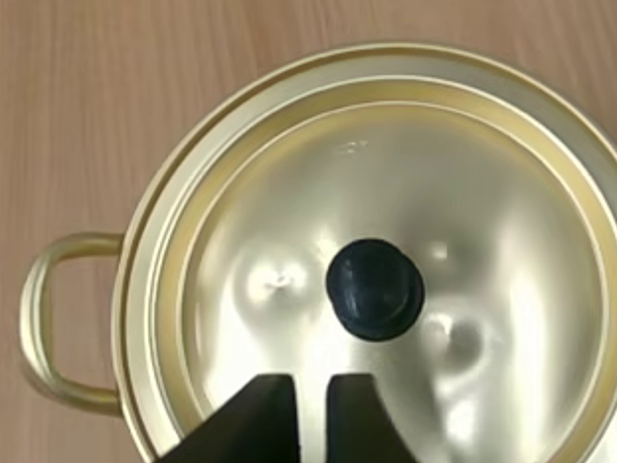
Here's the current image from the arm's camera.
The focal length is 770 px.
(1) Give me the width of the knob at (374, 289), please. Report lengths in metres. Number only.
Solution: 0.030
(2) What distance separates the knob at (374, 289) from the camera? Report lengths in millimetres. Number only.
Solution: 211
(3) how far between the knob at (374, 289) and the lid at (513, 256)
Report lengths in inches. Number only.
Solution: 2.1
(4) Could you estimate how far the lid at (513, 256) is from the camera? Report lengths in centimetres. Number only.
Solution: 24.2
